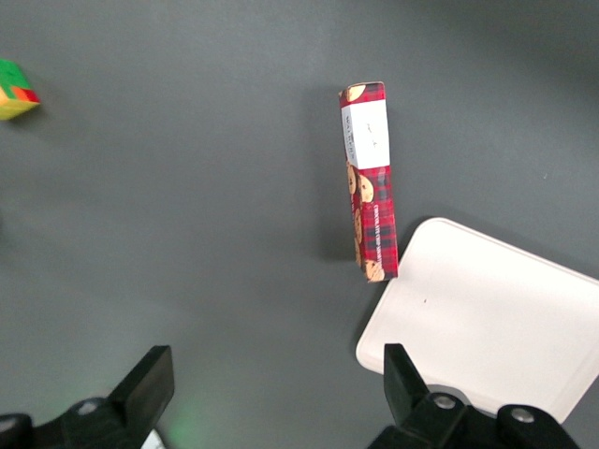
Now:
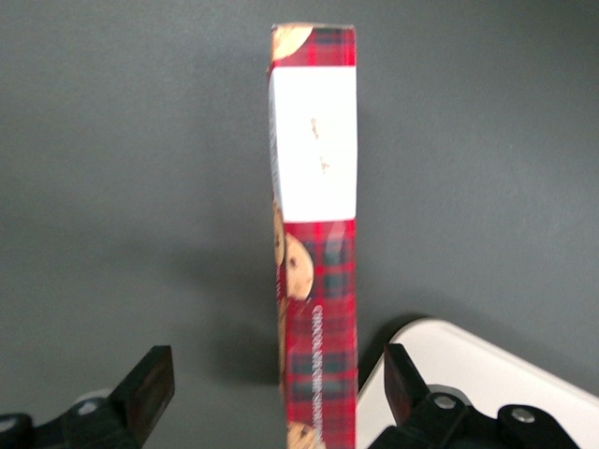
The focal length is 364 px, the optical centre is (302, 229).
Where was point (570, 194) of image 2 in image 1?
[514, 139]
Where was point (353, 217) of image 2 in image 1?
[389, 164]
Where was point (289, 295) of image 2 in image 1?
[362, 202]
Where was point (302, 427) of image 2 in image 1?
[372, 261]
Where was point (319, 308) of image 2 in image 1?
[377, 205]
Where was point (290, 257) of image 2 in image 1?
[362, 185]
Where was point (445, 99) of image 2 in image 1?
[435, 96]
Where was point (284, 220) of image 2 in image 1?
[358, 168]
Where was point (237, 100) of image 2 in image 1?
[324, 111]
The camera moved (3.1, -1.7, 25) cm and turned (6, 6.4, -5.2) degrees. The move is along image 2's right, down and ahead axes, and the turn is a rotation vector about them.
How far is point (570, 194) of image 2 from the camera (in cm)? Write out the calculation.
Match in image 1: (514, 139)
Lens distortion: small
Without the rotation = (514, 139) rotated by (-6, -6.4, 5.2) degrees = (465, 199)
Parallax in x = 465 - 570 = -105 px
Pixels from centre = 465 - 302 = 163 px
Depth = (focal length × move right - pixels from centre × move ahead) / parallax = (364 × 3.1 - 163 × 25) / (-105) = (1128.4 - 4075) / (-105) = -2946.6 / (-105) = 28.1 cm
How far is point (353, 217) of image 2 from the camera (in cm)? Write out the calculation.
Match in image 1: (389, 164)
Lens distortion: small
Without the rotation = (389, 164) rotated by (-6, -6.4, 5.2) degrees = (350, 210)
Parallax in y = 210 - 217 = -7 px, too small to triangulate
Depth by eye ≈ 18.6 cm
